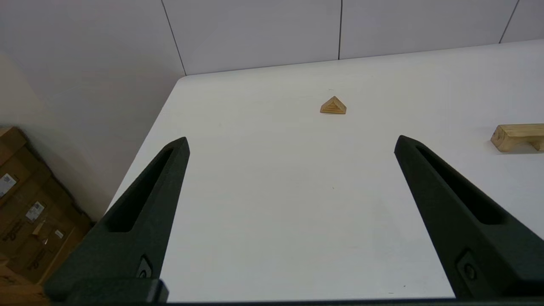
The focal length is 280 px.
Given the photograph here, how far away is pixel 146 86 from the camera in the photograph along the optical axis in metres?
0.741

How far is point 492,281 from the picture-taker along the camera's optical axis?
0.221 feet

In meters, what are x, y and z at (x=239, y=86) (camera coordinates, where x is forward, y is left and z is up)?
(0.646, 0.088, 0.164)

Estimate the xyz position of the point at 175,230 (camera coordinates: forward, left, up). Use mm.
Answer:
(350, 129, -95)

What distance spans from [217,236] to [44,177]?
1.016m

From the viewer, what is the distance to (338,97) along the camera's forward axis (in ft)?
1.842

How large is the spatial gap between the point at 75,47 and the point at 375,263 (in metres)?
0.803

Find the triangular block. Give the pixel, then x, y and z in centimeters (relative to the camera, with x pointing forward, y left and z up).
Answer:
(333, 106), at (51.6, -10.7, 9.5)

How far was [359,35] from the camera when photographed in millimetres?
667

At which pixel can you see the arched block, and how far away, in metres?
(516, 137), 0.382 metres

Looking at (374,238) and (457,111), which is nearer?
(374,238)

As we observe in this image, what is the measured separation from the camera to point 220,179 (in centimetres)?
41.2

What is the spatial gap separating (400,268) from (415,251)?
0.029 m

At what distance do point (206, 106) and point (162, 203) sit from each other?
20.76 inches

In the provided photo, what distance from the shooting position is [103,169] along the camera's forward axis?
96.1 centimetres

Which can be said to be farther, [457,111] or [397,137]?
[457,111]

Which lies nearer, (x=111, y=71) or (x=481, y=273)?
(x=481, y=273)

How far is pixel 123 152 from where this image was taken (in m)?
0.905

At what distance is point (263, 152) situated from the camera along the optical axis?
0.451 m
